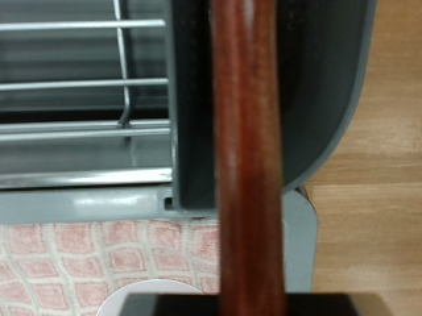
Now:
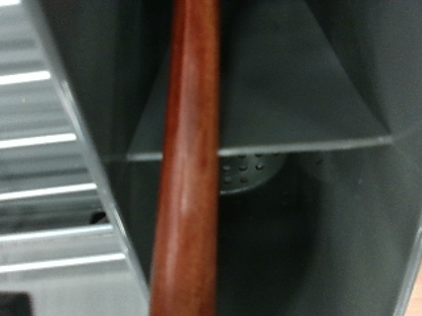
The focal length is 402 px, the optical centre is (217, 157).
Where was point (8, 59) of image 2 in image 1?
out of view
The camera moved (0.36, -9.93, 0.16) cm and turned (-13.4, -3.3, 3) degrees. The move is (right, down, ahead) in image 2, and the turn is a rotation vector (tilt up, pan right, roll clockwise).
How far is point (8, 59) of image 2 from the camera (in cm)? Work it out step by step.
In image 1: out of view, so can't triangulate
Depth ≈ 17.5 cm
